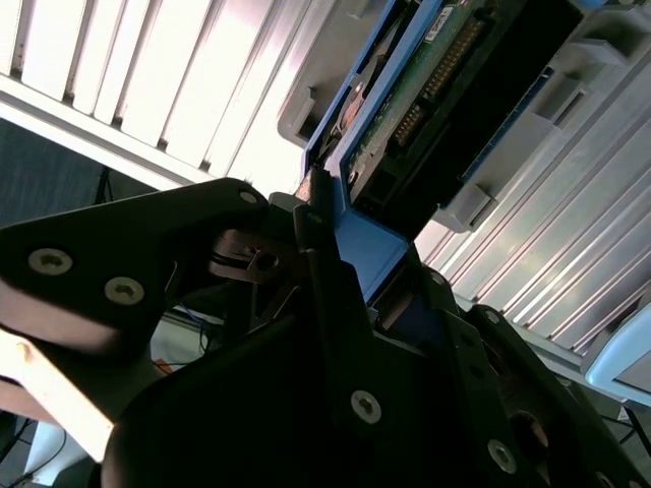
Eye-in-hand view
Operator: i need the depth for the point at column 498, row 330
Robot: 117mm.
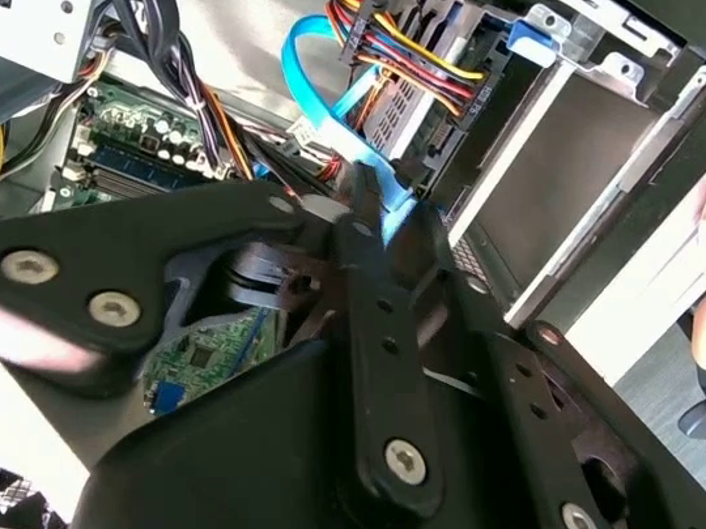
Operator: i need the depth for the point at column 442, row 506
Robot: 69mm.
